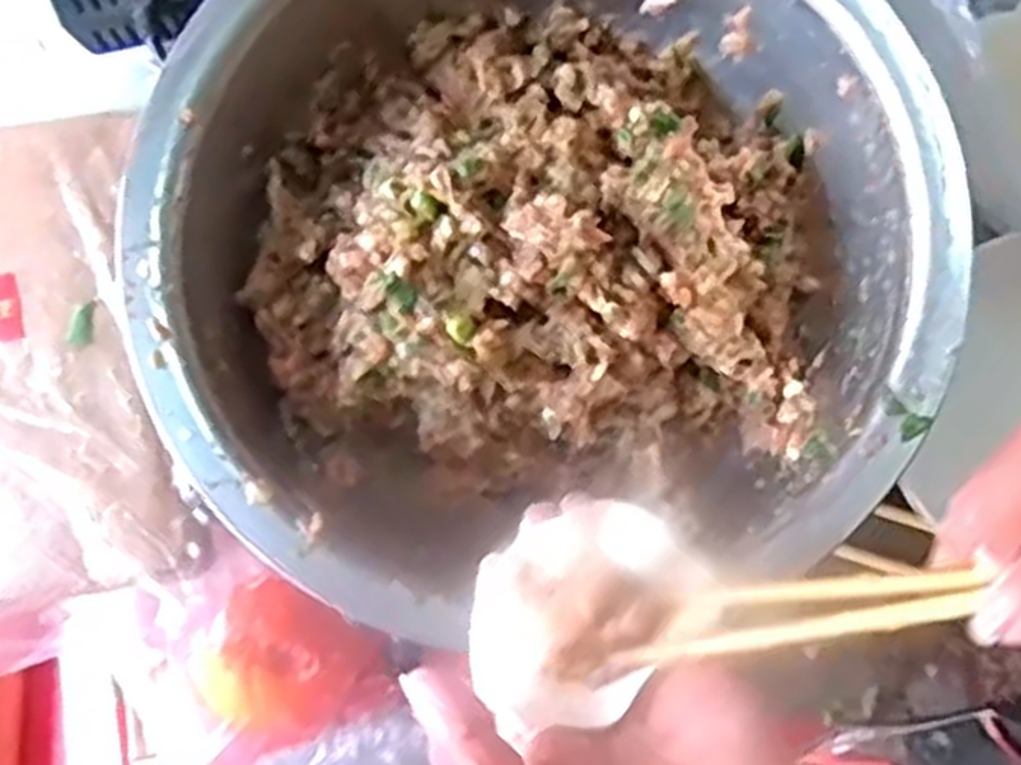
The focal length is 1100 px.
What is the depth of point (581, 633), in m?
0.316
